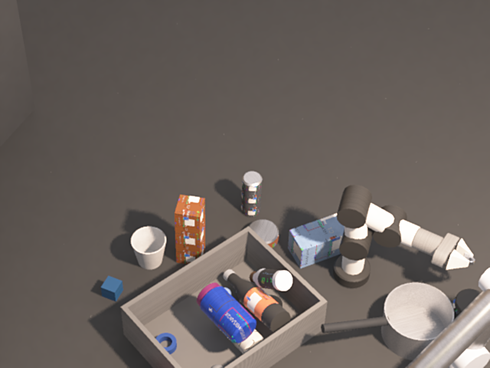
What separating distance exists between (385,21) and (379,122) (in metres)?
0.457

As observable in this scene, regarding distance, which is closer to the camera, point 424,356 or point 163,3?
point 424,356

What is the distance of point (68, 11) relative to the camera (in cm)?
357.2

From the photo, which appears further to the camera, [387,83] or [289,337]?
[387,83]

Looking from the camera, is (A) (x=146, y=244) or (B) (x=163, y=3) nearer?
(A) (x=146, y=244)

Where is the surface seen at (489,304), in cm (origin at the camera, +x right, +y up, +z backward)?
(54.6, -26.9, -248.2)

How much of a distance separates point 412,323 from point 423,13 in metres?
1.214

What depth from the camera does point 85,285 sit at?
2863 mm

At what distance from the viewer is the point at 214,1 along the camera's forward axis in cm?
361.6

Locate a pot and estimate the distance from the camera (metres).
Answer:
(406,319), 2.809 metres

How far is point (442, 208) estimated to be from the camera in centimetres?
305.9

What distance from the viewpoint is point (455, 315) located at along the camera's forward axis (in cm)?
273.3

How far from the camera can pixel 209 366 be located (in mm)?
2709

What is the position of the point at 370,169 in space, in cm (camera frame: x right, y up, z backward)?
(35.4, 4.0, -314.7)

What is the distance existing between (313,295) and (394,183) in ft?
1.784

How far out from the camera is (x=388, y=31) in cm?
353.9

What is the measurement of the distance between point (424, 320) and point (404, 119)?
28.18 inches

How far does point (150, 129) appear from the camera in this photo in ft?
10.604
